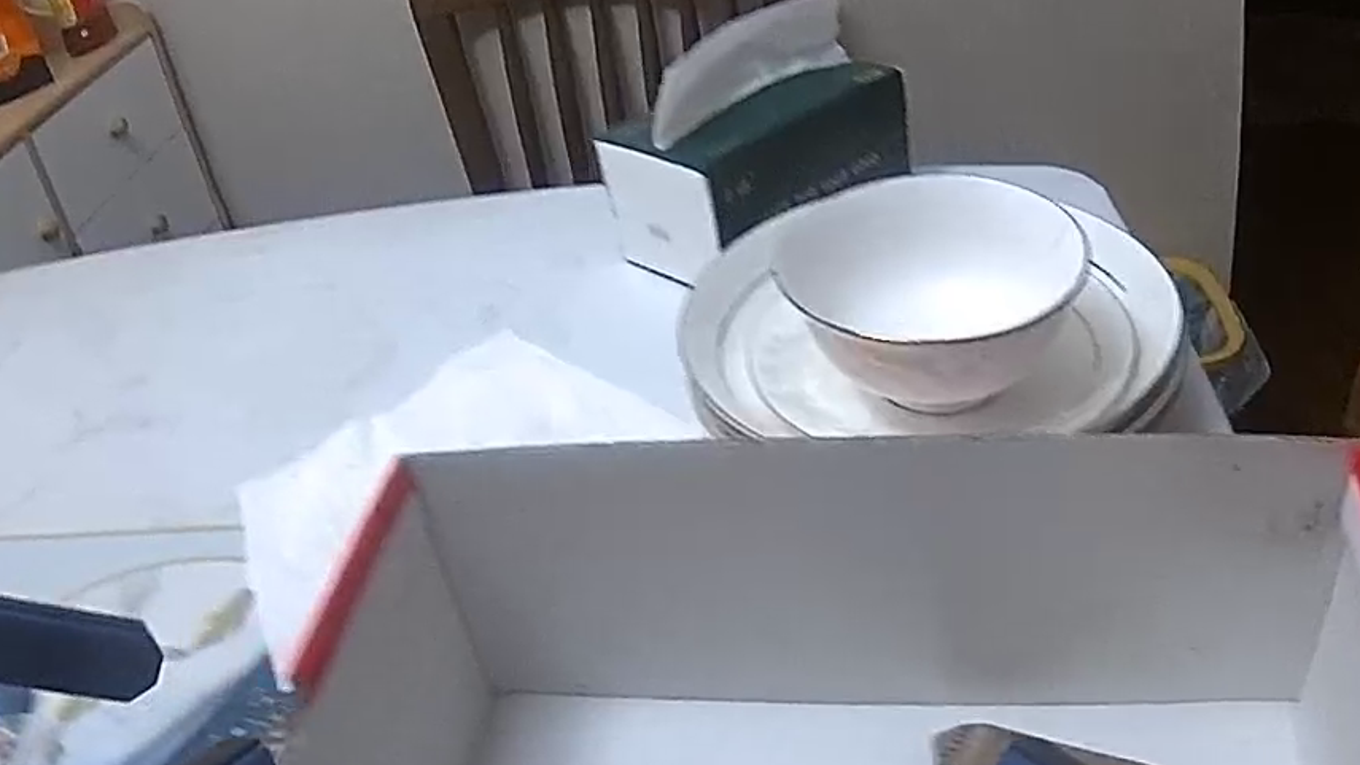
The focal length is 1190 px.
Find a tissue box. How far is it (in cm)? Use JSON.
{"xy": [802, 139], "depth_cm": 57.0}
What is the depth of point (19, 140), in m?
1.097
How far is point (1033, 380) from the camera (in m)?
0.429
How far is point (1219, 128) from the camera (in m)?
1.244
